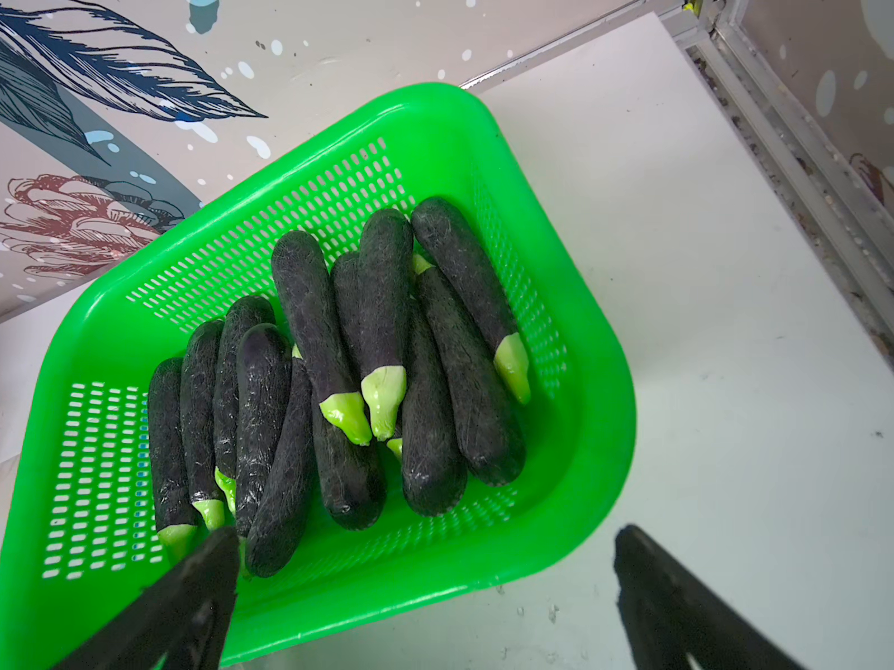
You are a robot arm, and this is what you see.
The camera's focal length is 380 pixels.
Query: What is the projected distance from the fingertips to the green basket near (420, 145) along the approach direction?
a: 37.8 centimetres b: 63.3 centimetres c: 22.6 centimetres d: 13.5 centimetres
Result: c
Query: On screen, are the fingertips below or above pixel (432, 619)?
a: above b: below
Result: a
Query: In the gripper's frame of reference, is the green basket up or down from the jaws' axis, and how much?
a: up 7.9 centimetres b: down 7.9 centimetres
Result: a
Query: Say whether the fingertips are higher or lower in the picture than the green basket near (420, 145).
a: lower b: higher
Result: a
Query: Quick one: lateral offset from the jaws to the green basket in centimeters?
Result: left 0.7 centimetres
